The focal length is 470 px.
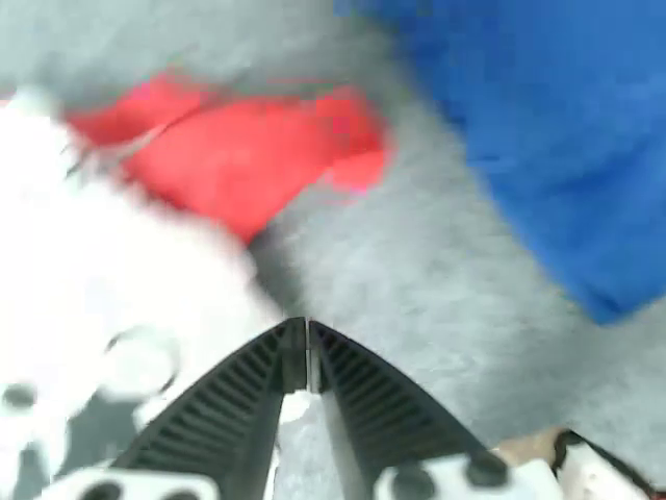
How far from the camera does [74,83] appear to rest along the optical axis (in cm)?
20.6

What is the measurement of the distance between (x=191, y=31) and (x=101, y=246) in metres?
0.099

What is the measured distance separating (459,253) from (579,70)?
90 millimetres

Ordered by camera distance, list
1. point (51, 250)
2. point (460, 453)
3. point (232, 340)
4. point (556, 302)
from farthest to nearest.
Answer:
point (556, 302), point (232, 340), point (51, 250), point (460, 453)

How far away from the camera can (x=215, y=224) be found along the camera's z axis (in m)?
0.191

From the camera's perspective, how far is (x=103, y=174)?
0.583 feet

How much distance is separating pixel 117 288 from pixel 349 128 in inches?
3.93

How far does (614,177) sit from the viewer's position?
8.06 inches

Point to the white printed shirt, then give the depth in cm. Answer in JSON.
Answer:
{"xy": [95, 282], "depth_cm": 15.9}

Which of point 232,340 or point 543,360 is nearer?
point 232,340

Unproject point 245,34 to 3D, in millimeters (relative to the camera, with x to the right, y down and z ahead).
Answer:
(-36, -90, 196)

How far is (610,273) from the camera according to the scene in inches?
8.57

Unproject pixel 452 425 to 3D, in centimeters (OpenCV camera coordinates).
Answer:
(2.3, 3.3, 8.8)

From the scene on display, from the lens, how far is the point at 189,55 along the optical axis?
0.655 ft

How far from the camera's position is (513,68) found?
0.193m

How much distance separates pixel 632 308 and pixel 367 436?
19.1cm

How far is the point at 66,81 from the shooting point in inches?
8.12

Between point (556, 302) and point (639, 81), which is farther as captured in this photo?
point (556, 302)

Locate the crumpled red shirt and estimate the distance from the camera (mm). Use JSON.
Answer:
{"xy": [240, 156], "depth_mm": 172}
